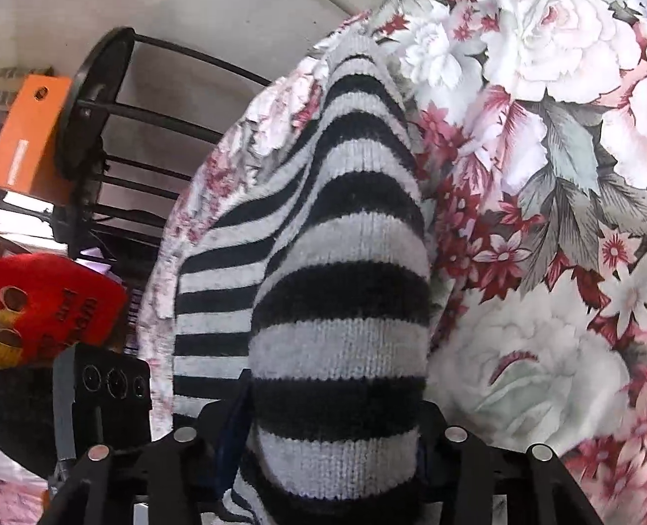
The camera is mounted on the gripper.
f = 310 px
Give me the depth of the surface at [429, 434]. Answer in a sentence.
The camera sees the surface at [429, 434] at a depth of 8 centimetres.
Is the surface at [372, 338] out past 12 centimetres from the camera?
no
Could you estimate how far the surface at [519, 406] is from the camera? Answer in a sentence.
The surface at [519, 406] has a depth from the camera of 9 centimetres.
